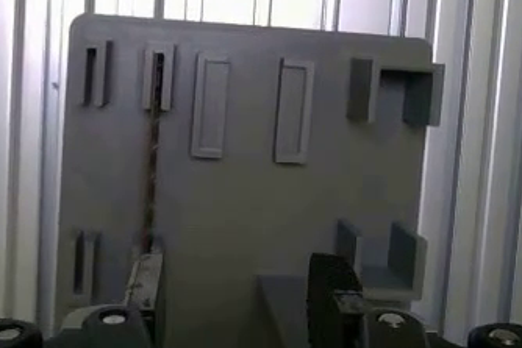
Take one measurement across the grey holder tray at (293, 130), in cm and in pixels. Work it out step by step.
Physical size ≈ 20.5 cm
Opposite edges: (62, 196), (414, 220)
Size in the image = √((414 - 62)² + (220 - 196)²) = 353 px
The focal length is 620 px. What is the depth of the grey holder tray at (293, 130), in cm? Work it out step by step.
Distance from the camera = focal length · physical size / size in the image = 620 · 20.5 / 353 = 36.0 cm
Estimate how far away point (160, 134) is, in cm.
35.0
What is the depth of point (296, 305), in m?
0.32
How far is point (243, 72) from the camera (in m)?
0.35
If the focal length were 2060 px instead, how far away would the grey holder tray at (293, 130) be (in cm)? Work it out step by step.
Distance from the camera = focal length · physical size / size in the image = 2060 · 20.5 / 353 = 119.6 cm
